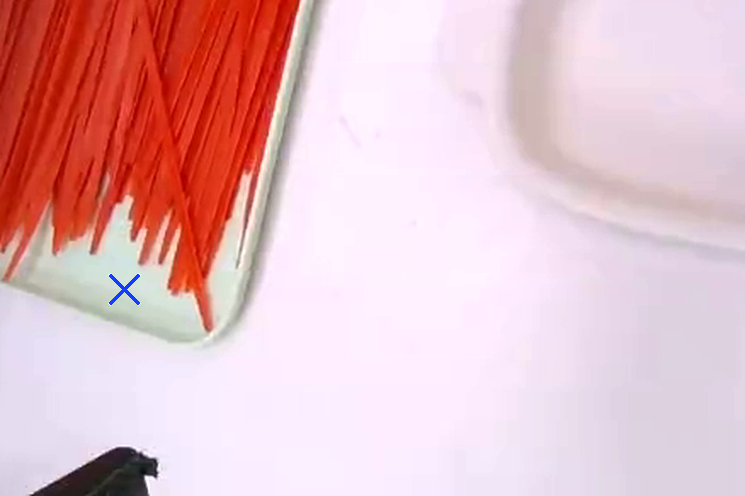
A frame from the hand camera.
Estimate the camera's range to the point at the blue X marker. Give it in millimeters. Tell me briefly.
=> Looks like 358 mm.
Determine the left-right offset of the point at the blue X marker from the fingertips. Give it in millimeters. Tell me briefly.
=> About 185 mm to the left.
